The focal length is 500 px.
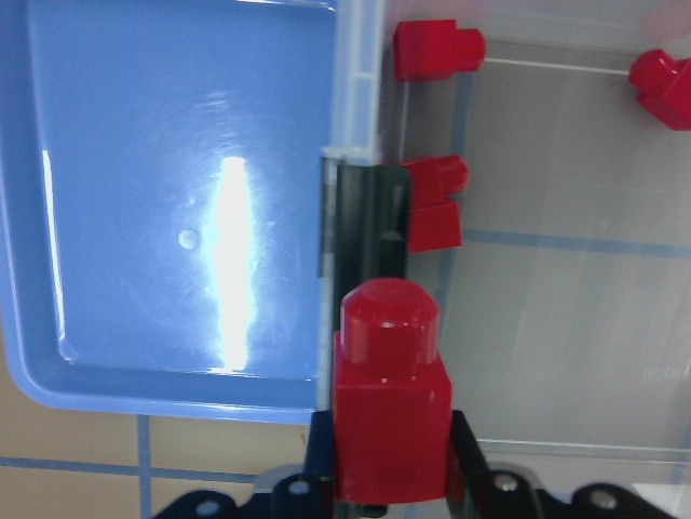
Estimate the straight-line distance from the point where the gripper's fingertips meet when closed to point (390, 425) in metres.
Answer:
0.033

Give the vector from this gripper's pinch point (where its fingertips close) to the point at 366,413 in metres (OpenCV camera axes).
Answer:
(-0.008, -0.018, -0.030)

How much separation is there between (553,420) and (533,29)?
0.987 ft

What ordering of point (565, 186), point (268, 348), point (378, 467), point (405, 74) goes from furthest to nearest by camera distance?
1. point (268, 348)
2. point (565, 186)
3. point (405, 74)
4. point (378, 467)

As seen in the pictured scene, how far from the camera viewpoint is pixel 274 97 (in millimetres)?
345

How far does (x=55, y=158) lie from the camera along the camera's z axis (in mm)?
354

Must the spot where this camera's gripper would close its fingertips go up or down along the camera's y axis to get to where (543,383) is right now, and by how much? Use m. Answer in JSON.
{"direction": "down", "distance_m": 0.041}

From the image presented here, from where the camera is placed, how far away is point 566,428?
0.418 metres

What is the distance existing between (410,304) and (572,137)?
0.279m

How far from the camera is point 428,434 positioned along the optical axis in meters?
0.131

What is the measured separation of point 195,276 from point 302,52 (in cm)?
17.9

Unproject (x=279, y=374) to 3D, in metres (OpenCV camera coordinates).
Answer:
(-0.055, 0.090, 0.399)

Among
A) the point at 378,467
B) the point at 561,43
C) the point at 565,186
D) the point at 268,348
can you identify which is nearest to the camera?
the point at 378,467

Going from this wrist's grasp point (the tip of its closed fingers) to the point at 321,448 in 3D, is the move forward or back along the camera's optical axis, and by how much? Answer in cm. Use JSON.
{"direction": "back", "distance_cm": 3.1}

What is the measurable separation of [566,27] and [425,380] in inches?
11.75

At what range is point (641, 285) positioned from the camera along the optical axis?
38.5 centimetres

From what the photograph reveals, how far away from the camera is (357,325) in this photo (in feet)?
0.436

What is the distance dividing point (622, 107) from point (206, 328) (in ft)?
1.127

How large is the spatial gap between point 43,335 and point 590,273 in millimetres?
418

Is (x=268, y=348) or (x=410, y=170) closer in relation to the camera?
(x=410, y=170)

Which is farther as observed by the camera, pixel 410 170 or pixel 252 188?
pixel 252 188

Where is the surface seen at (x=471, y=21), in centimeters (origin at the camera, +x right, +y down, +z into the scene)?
(8.0, -15.7, 32.7)

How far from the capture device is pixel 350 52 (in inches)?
7.34

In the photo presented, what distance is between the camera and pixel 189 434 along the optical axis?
41.6 cm

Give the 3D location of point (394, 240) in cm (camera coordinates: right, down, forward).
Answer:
(1.9, -0.9, 20.5)

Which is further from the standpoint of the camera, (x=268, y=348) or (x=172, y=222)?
(x=268, y=348)

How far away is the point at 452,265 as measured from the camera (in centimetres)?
37.8
